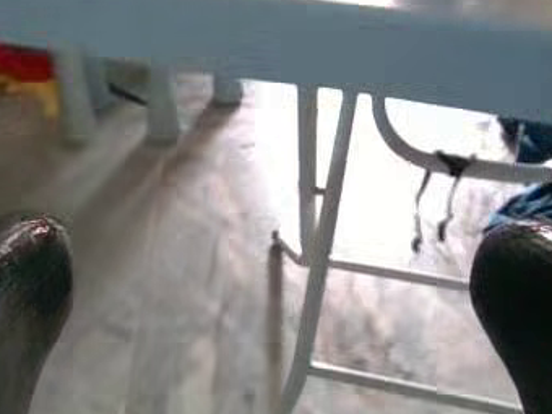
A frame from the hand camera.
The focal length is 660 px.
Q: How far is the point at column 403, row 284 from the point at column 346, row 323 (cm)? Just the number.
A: 14.4
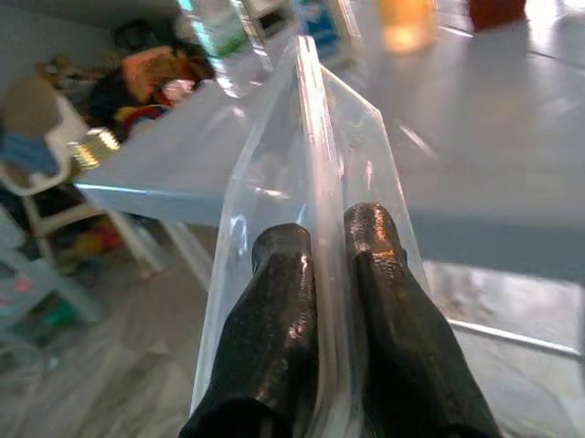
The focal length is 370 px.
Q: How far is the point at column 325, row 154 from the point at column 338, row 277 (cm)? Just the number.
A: 3.9
